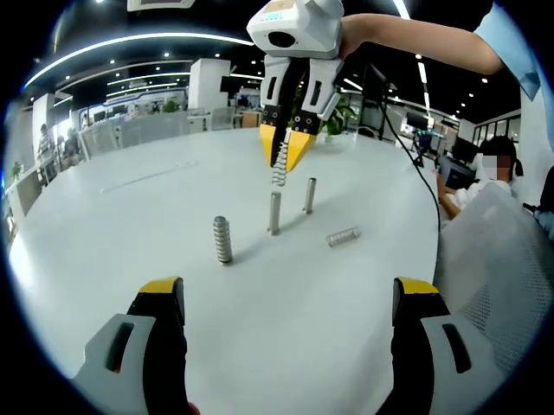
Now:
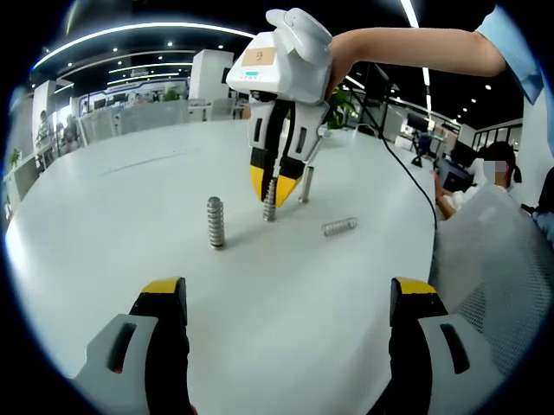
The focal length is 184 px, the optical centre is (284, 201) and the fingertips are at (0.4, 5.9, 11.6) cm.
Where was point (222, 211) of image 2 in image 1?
[228, 229]
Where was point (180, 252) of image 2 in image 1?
[188, 269]
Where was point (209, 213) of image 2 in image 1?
[216, 232]
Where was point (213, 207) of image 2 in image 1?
[219, 226]
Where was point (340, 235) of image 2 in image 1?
[344, 245]
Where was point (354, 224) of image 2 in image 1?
[358, 233]
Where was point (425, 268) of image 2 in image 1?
[429, 271]
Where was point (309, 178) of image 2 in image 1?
[312, 189]
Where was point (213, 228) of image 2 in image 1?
[220, 246]
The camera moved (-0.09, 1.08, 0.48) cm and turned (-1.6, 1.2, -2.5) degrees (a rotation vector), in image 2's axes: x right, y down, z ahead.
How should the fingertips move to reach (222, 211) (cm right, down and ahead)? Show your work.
In image 1: (228, 229)
Lens distortion: too large to triangulate
Estimated depth: about 16.7 cm
Right of the camera: about -5.9 cm
Down from the camera: about 0.9 cm
From the fingertips = (right, down, depth) - fingertips = (-5.9, 0.9, 16.7) - (0.4, 5.9, 11.6) = (-6.3, -5.0, 5.1) cm
Between the fingers? no
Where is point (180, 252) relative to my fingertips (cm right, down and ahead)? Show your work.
In image 1: (188, 269)
Lens distortion: too large to triangulate
Estimated depth: about 16.8 cm
Right of the camera: about -11.1 cm
Down from the camera: about 5.5 cm
From the fingertips = (right, down, depth) - fingertips = (-11.1, 5.5, 16.8) - (0.4, 5.9, 11.6) = (-11.5, -0.4, 5.2) cm
Between the fingers? no
